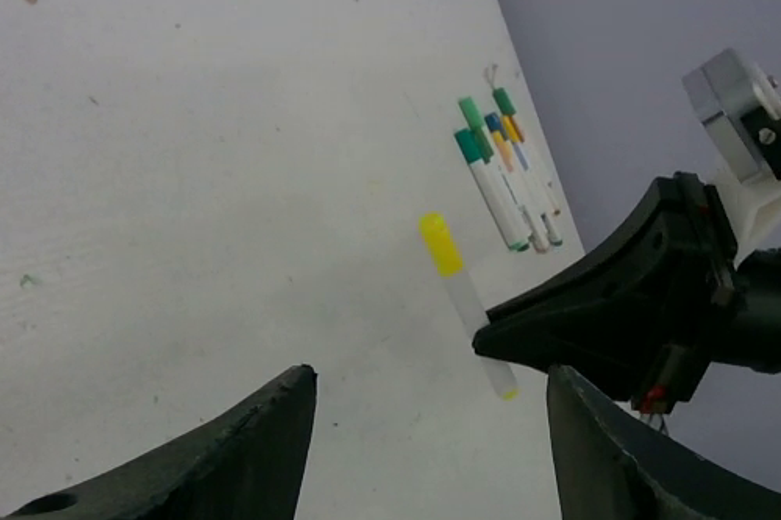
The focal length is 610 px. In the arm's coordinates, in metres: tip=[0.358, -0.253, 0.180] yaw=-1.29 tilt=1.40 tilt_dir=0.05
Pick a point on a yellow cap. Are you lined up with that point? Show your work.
Yellow cap: pixel (436, 235)
Spot straight below the gripper: (99, 443)
Offset right in the picture ≈ 0.082 m
Offset up in the picture ≈ 0.097 m
Picture right, in the arm's axes = (cos(yaw), sin(yaw)) = (cos(-1.29), sin(-1.29)) = (0.277, -0.961)
Picture up, in the arm's axes = (-sin(yaw), cos(yaw)) = (0.961, 0.277)
Move = offset right * picture right + offset up * picture up = 0.082 * (0.277, -0.961) + 0.097 * (0.961, 0.277) = (0.116, -0.052) m
Target = tip + move = (0.358, -0.253) + (0.116, -0.052) = (0.474, -0.305) m
Length of the move = sqrt(0.116^2 + (-0.052)^2) = 0.127 m
Lined up (within 0.02 m)? 0.127 >= 0.02, so no
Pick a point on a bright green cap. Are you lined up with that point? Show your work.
Bright green cap: pixel (464, 138)
Spot straight below the gripper: (99, 443)
Offset right in the picture ≈ 0.241 m
Offset up in the picture ≈ 0.298 m
Picture right, in the arm's axes = (cos(yaw), sin(yaw)) = (cos(-1.29), sin(-1.29)) = (0.277, -0.961)
Picture up, in the arm's axes = (-sin(yaw), cos(yaw)) = (0.961, 0.277)
Move = offset right * picture right + offset up * picture up = 0.241 * (0.277, -0.961) + 0.298 * (0.961, 0.277) = (0.353, -0.149) m
Target = tip + move = (0.358, -0.253) + (0.353, -0.149) = (0.711, -0.402) m
Length of the move = sqrt(0.353^2 + (-0.149)^2) = 0.383 m
Lined up (within 0.02 m)? 0.383 >= 0.02, so no
